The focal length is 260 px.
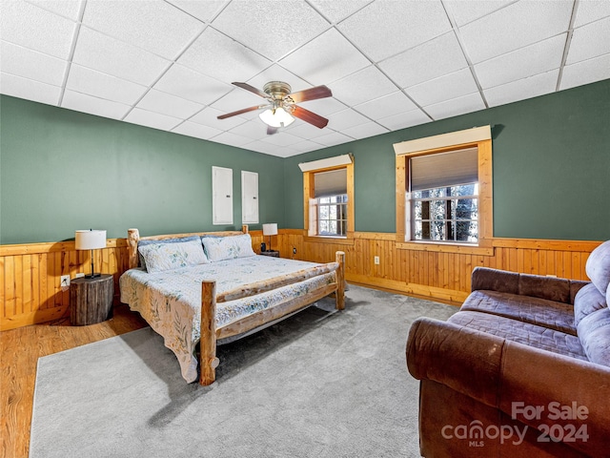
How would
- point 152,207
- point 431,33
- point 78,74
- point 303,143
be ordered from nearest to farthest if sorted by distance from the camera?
point 431,33, point 78,74, point 152,207, point 303,143

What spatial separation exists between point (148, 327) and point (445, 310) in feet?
12.1

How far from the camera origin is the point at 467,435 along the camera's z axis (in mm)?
1150

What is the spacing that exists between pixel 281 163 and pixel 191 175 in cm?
218

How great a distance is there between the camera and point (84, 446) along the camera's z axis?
1.42 metres

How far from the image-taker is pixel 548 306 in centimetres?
201

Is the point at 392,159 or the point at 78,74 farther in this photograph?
the point at 392,159

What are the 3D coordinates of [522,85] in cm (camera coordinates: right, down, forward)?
(235, -155, 279)

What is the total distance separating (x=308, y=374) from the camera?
2055mm

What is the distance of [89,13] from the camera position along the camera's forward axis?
1774 mm

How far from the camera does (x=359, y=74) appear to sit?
255cm

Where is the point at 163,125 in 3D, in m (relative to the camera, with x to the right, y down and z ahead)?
(-2.12, -1.55, 3.88)

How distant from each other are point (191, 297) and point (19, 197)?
258 centimetres

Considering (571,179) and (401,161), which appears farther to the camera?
(401,161)

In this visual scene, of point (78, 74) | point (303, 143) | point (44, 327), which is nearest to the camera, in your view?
point (78, 74)

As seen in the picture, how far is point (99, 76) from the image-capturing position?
2.53 metres

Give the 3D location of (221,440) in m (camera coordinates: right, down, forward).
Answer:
(-0.47, 1.19, 1.46)

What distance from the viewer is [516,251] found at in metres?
3.24

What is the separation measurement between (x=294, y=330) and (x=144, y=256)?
2162 mm

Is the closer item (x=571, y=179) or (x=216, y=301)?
(x=216, y=301)

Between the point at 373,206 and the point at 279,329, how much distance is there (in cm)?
271

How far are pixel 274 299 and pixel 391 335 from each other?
129 centimetres

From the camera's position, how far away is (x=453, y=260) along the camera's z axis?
12.1 ft
